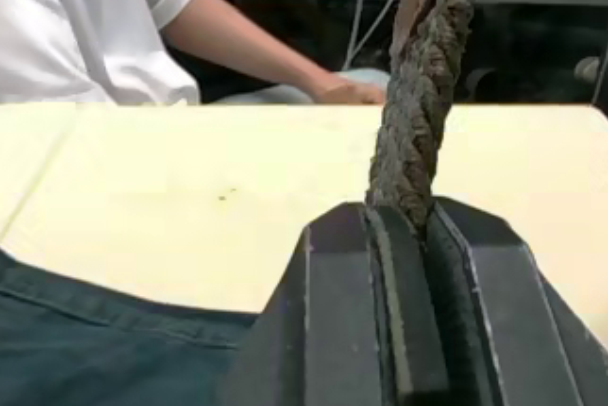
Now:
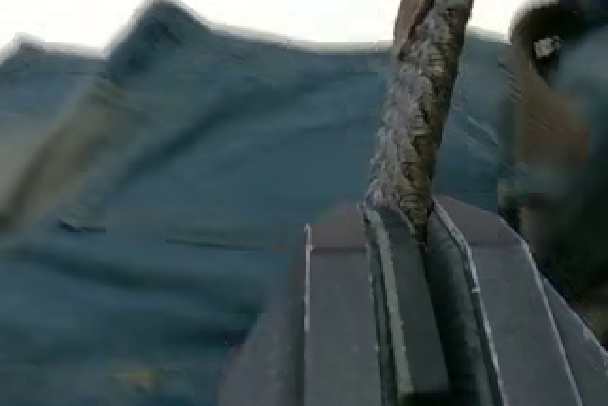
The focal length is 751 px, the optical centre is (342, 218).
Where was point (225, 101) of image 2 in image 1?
[34, 392]
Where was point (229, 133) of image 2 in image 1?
out of view
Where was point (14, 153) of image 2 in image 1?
out of view
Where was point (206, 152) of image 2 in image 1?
out of view
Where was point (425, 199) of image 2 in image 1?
on the gripper
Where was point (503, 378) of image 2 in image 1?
on the gripper
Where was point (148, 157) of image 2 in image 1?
out of view
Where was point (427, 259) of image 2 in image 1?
on the gripper
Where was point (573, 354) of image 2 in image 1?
on the gripper
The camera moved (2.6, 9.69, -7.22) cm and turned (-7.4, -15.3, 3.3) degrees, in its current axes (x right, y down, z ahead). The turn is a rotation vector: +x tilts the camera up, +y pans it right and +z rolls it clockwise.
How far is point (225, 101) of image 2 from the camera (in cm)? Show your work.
In image 1: (34, 392)
Lens distortion: small
Corrected for the turn = (34, 392) rotated by (7.4, 15.3, -3.3) degrees = (261, 294)
Disparity in y = 294 - 101 = 193 px
Pixels from centre = 294 - 218 = 76 px
Depth = (focal length × move down - pixels from centre × move ahead) / disparity = (751 × 9.69 - 76 × (-7.22)) / 193 = (7277.19 - (-548.72)) / 193 = 7825.91 / 193 = 40.5 cm
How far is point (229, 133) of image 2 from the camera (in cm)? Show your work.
In image 1: out of view, so can't triangulate
Depth ≈ 38.3 cm
